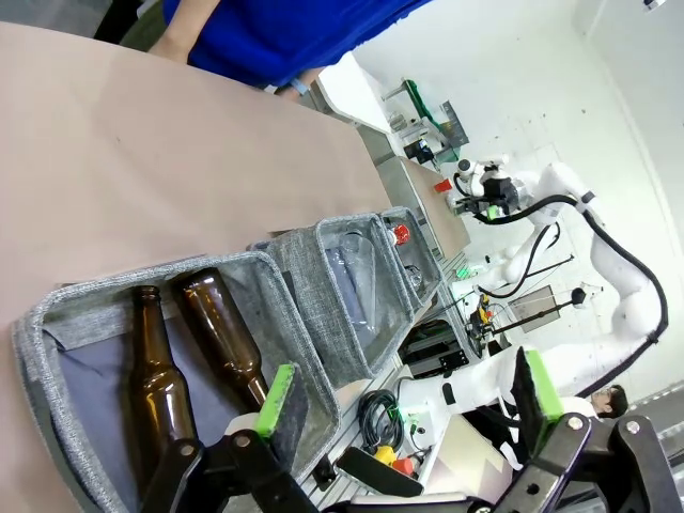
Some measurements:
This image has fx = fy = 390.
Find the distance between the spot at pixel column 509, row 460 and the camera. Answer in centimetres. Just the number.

130.1

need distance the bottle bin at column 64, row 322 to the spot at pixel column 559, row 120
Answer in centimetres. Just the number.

375.1

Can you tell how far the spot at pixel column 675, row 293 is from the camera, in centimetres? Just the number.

252.7

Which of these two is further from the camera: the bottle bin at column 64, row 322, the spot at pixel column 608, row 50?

spot at pixel column 608, row 50

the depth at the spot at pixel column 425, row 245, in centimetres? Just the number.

102.0

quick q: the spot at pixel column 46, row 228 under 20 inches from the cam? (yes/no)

yes

